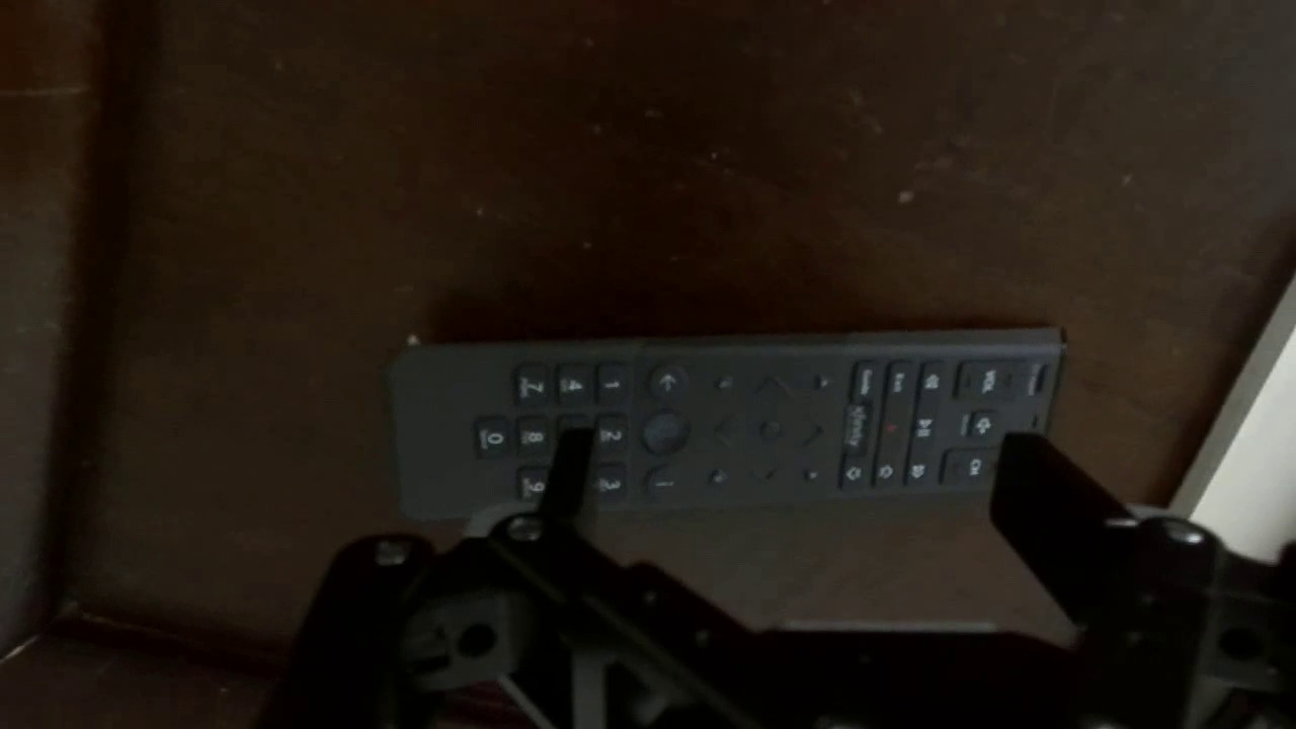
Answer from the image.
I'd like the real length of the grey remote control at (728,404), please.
Around 6.6 in, longest side.
